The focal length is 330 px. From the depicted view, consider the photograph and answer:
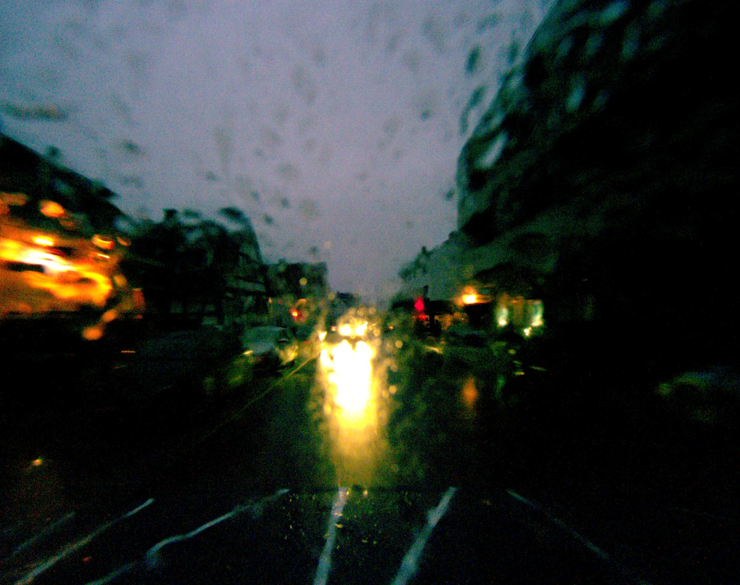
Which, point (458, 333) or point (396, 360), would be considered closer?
point (396, 360)

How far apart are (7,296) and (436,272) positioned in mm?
37078

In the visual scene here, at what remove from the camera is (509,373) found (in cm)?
1078

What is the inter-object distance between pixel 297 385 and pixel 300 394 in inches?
41.4

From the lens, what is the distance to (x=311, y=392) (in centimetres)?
772

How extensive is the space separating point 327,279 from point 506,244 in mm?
44729

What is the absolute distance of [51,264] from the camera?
9.05m

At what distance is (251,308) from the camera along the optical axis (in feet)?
73.9

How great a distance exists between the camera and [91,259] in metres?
10.4

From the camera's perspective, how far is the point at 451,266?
133 ft

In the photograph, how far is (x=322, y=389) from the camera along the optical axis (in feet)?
26.1

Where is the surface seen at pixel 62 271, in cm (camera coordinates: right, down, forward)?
(-948, -64, 942)

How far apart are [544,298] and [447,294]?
26.5m

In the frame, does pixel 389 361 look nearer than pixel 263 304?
Yes

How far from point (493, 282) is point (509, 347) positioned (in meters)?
3.21

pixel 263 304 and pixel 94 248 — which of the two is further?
pixel 263 304

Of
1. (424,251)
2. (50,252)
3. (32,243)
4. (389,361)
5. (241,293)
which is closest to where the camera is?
(32,243)

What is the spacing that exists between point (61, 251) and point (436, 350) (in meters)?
16.8

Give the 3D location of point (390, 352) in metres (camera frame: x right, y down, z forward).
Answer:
(1.12, 3.49, 18.53)

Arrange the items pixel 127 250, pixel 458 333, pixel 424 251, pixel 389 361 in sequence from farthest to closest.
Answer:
pixel 424 251
pixel 458 333
pixel 389 361
pixel 127 250

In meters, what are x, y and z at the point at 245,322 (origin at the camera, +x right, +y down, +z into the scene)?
(-8.44, 2.08, 21.36)

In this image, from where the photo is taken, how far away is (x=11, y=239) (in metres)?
7.71

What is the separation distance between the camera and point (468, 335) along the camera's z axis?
26.5 meters
